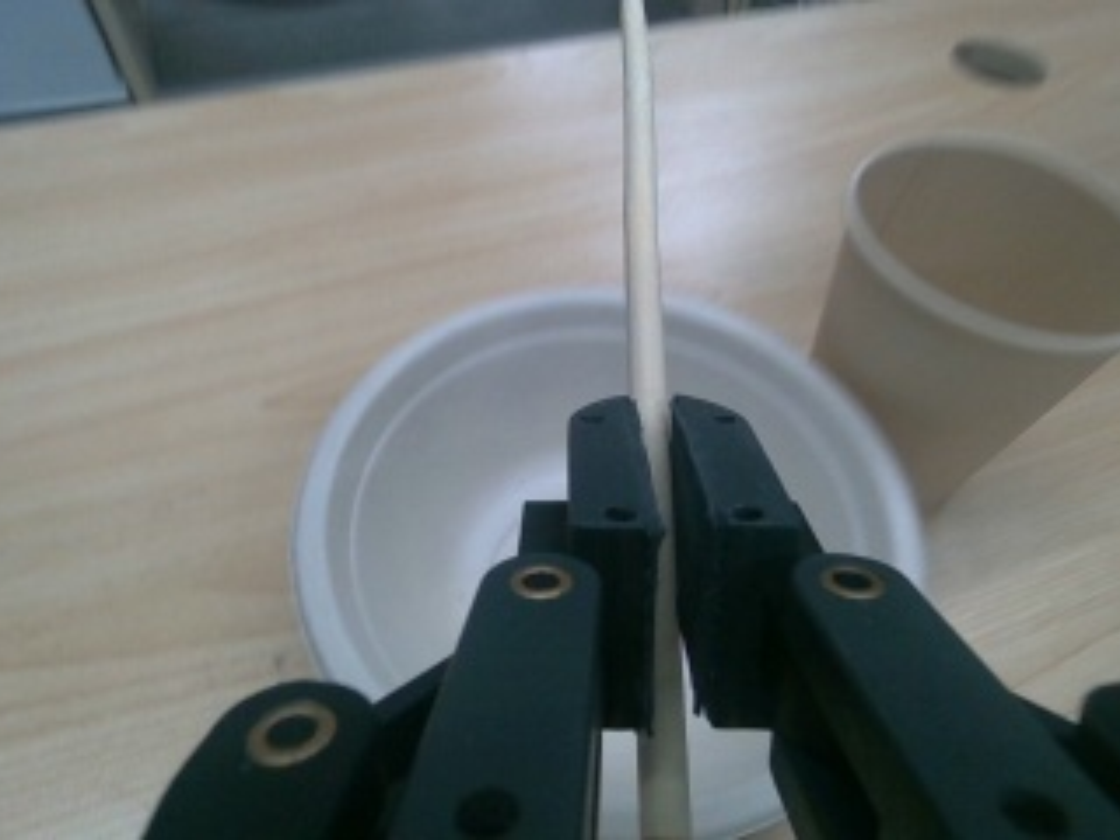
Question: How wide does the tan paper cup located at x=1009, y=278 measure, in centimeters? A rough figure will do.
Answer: 8

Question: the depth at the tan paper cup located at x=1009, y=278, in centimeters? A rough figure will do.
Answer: 21

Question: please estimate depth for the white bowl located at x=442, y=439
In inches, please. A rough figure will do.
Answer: 8

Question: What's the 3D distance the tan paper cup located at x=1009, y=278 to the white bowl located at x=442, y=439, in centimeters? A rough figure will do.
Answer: 16

